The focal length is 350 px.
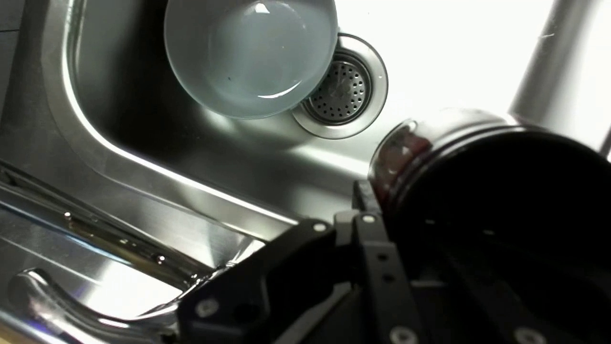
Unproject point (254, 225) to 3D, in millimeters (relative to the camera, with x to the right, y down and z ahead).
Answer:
(-42, 41, 273)

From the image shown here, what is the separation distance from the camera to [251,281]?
94 millimetres

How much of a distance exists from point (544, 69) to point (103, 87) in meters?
0.420

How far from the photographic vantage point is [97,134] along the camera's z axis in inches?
11.61

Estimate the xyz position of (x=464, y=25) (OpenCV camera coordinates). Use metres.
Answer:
(0.161, -0.153, 0.361)

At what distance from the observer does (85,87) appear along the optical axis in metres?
0.313

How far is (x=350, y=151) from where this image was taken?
0.402m

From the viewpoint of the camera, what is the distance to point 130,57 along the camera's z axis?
1.187 feet

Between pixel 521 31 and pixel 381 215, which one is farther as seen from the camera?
pixel 521 31

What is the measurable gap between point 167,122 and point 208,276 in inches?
8.26

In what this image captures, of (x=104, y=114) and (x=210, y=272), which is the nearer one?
(x=210, y=272)

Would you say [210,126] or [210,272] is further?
[210,126]

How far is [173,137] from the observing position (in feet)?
1.305

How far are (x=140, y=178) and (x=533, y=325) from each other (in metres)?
0.287

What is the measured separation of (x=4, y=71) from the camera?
11.80 inches

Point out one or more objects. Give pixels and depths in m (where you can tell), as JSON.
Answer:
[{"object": "pale glass bowl", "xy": [252, 57]}, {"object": "drain", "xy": [342, 88], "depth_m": 0.398}]

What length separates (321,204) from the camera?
1.298 feet

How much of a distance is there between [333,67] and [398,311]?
35.5cm
